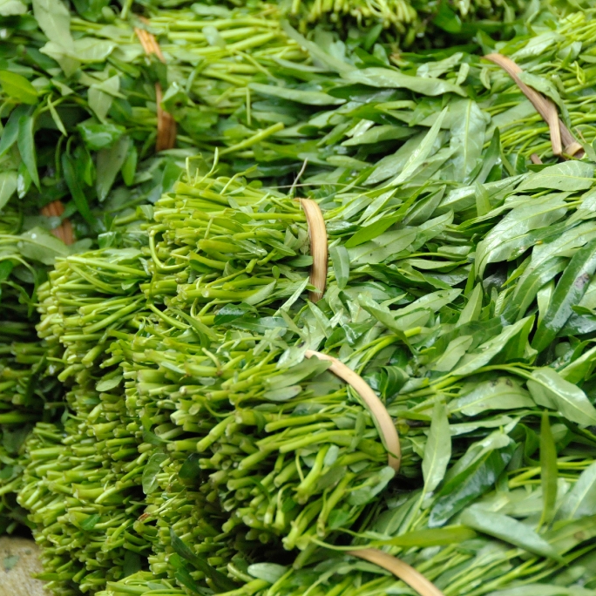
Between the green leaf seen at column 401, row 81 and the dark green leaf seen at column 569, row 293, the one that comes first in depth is the dark green leaf.
